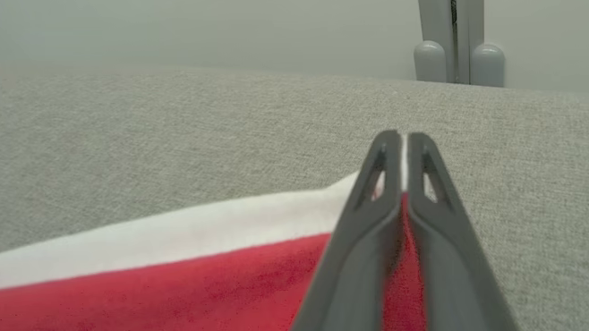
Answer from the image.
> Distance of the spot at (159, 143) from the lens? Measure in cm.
roughly 25.6 centimeters
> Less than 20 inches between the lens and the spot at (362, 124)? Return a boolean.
true
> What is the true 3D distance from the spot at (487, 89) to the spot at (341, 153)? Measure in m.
roughly 0.092 meters
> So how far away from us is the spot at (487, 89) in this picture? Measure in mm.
roughly 228 millimeters
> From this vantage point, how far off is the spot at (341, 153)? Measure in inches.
roughly 8.3 inches
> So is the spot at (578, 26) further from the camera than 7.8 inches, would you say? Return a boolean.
true
